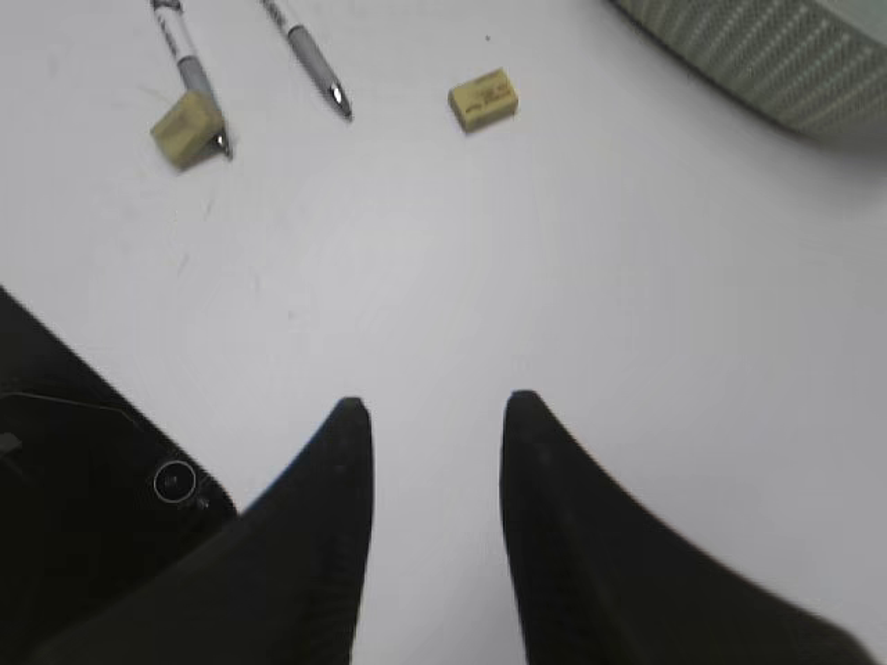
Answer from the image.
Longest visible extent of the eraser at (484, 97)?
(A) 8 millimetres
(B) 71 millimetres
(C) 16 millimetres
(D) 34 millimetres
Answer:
D
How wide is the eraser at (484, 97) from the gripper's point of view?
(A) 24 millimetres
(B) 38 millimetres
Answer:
A
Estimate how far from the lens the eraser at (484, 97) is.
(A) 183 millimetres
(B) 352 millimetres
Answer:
B
